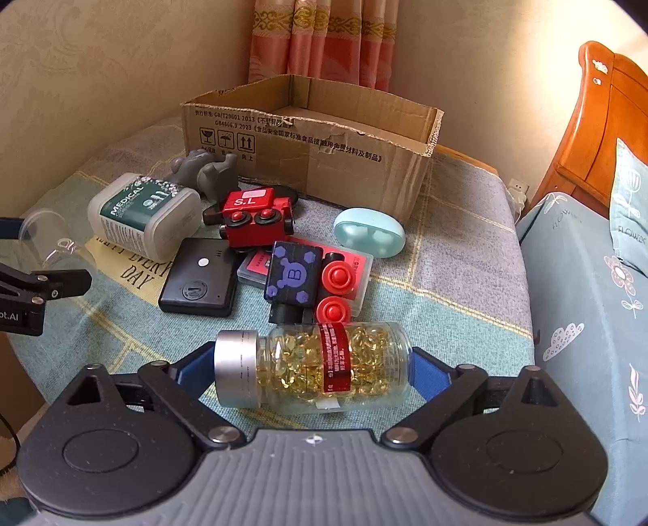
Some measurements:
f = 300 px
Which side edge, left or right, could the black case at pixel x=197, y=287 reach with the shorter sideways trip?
left
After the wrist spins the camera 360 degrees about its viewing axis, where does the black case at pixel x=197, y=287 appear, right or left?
left
